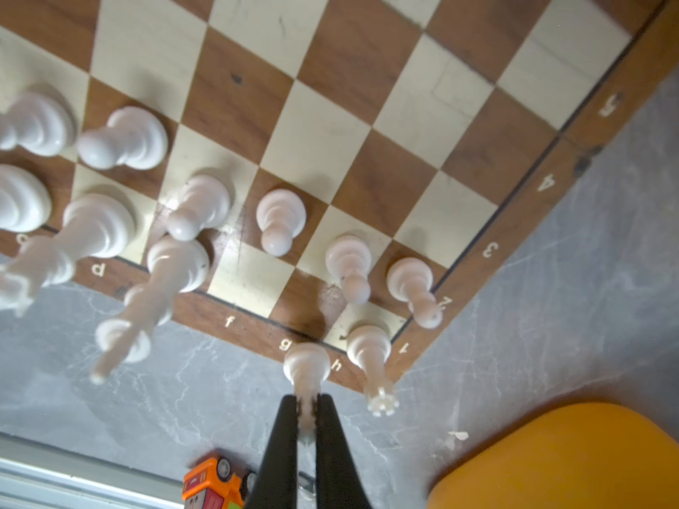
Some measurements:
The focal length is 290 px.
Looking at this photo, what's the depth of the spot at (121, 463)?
171 mm
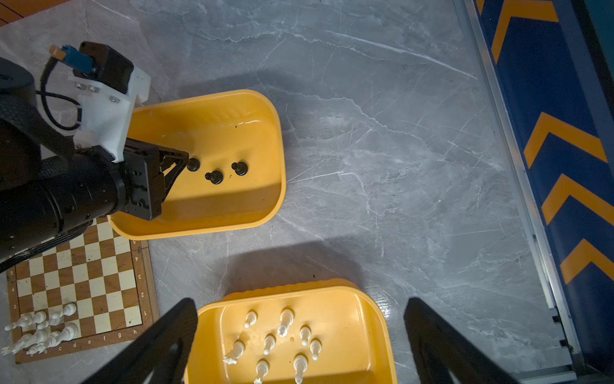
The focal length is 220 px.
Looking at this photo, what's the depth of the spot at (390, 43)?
326 mm
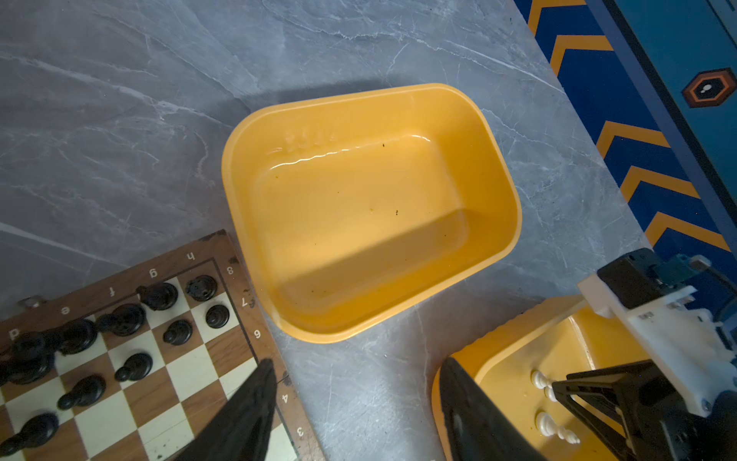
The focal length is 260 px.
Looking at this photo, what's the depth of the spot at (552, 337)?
302 mm
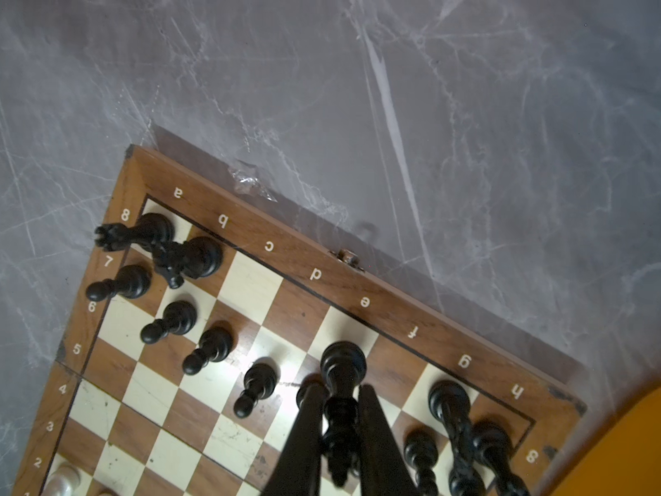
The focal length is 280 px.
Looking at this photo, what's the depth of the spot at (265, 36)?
135 mm
